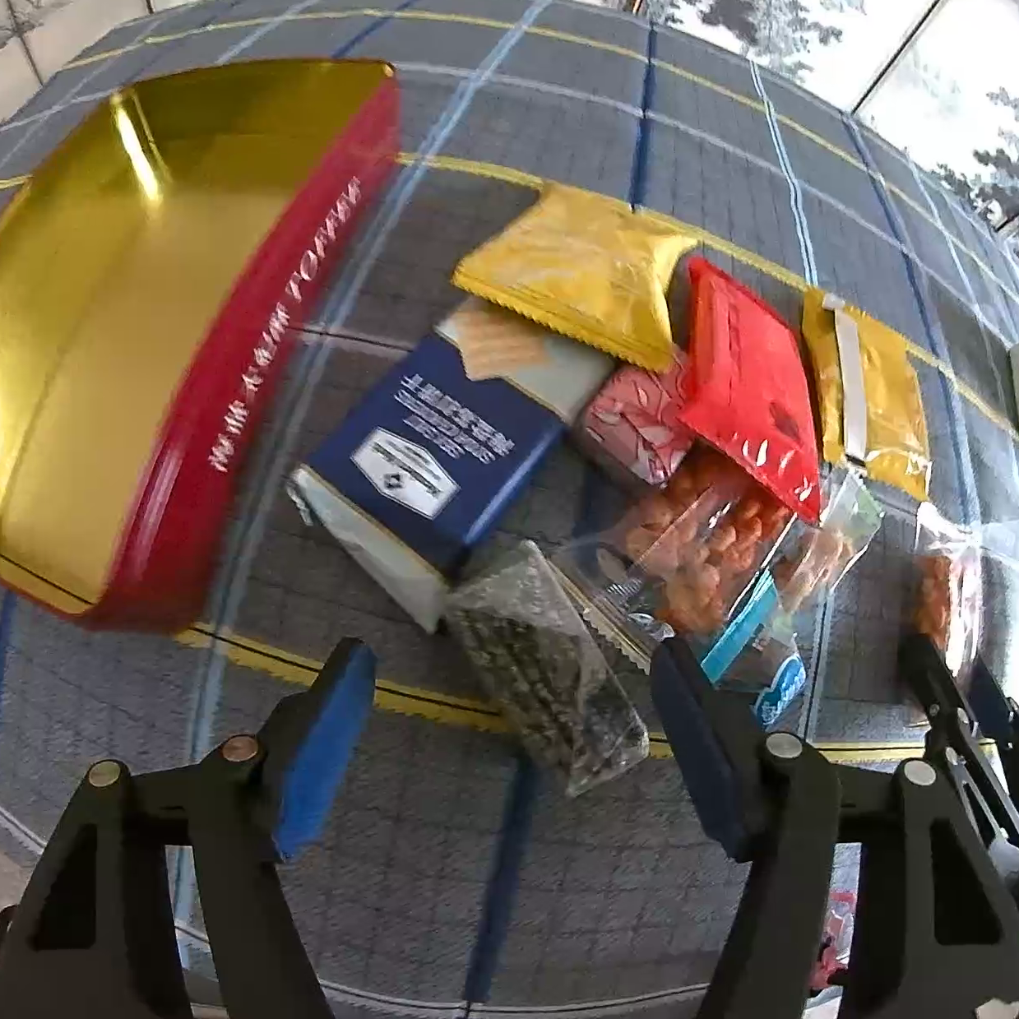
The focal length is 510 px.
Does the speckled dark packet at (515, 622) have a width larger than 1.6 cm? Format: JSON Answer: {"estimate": true}
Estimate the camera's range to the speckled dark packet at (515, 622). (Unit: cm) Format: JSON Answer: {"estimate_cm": 11.6}
